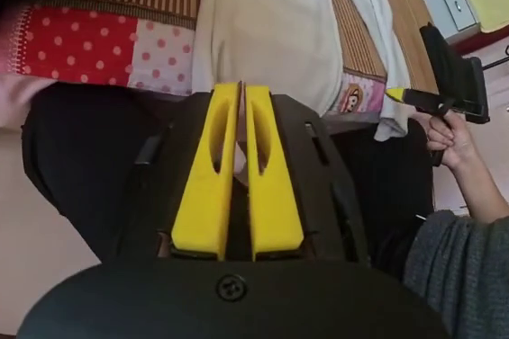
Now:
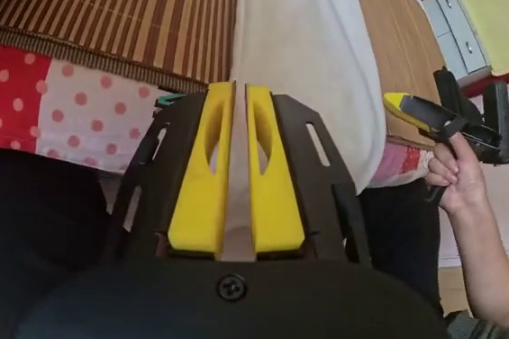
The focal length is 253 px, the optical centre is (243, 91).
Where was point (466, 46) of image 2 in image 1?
[455, 5]
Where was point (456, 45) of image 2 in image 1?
[445, 4]
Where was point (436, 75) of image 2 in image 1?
[424, 33]
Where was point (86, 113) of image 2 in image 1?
[163, 58]
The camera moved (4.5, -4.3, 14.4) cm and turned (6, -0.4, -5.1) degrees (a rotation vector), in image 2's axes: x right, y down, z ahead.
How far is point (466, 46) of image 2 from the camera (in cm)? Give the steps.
Same point in image 1: (455, 5)
Lens distortion: too large to triangulate
Depth ≈ 226.7 cm
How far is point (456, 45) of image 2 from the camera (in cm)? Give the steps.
Same point in image 1: (445, 4)
Lens distortion: too large to triangulate
Depth ≈ 237.1 cm
